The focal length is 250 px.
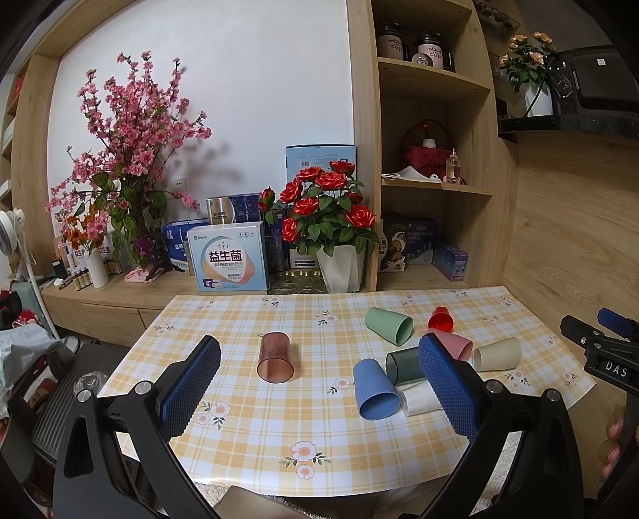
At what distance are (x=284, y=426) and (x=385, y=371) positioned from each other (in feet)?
0.745

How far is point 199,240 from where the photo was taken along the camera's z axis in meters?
0.785

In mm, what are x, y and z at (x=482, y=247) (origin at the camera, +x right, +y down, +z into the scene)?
(588, -63, 737)

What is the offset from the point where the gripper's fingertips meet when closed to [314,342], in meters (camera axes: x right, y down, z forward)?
(-0.008, 0.146, 0.427)

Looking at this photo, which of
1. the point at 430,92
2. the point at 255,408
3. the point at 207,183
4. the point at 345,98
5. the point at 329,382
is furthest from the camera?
the point at 207,183

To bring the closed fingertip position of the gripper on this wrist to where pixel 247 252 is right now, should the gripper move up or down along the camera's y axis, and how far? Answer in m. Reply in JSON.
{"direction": "up", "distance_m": 0.077}

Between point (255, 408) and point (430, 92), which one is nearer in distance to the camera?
point (255, 408)

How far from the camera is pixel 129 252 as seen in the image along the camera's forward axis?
3.012 feet

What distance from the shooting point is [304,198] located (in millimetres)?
631

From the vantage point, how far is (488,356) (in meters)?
0.393

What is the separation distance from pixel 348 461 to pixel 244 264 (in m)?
0.689

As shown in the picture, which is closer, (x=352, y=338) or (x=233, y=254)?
(x=352, y=338)

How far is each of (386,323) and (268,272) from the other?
49.5 centimetres

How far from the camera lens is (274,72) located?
80.6 cm

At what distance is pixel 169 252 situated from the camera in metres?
1.005

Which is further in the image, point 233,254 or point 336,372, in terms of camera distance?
point 233,254

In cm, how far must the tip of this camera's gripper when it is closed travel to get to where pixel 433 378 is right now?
6.6

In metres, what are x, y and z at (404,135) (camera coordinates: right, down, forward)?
(0.343, -0.513, 0.836)

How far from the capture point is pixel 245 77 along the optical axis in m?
0.808

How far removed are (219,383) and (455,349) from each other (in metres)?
0.479

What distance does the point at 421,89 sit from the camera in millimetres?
669

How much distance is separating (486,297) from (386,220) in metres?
0.471

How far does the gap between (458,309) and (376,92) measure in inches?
26.46

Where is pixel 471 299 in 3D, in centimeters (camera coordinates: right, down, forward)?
(51.0, 11.3, 69.6)

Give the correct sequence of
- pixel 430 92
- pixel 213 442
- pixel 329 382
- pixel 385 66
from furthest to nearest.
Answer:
1. pixel 430 92
2. pixel 385 66
3. pixel 329 382
4. pixel 213 442

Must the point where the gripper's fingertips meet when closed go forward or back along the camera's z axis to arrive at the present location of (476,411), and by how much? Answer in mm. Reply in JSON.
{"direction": "back", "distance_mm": 73}

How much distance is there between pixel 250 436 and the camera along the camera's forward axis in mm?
322
